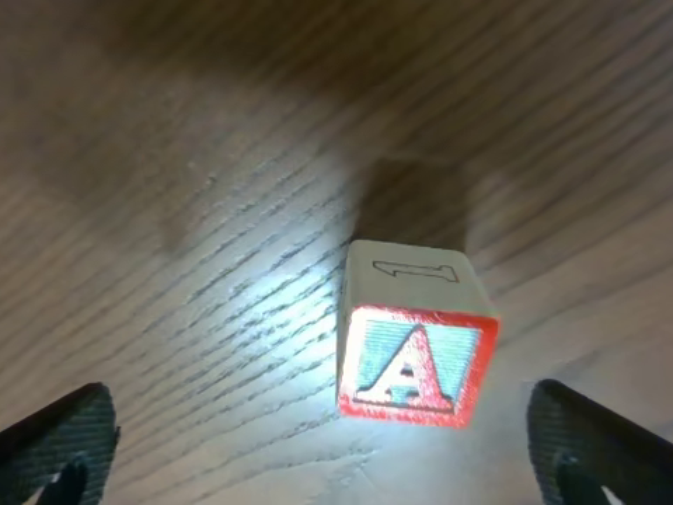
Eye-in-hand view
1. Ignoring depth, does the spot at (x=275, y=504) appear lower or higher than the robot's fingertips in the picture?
lower
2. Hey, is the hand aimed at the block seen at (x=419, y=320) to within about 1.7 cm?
no
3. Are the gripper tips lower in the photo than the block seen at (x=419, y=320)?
yes
